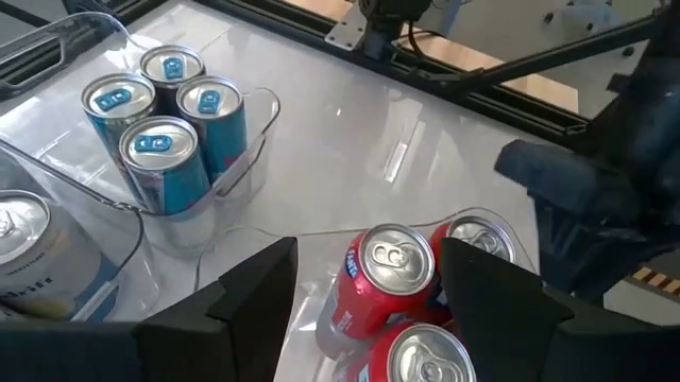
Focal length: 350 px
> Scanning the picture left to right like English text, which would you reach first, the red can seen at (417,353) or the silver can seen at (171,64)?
the silver can
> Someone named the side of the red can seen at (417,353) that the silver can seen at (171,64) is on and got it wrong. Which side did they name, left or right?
right
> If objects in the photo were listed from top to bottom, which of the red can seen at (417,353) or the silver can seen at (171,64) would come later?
the red can
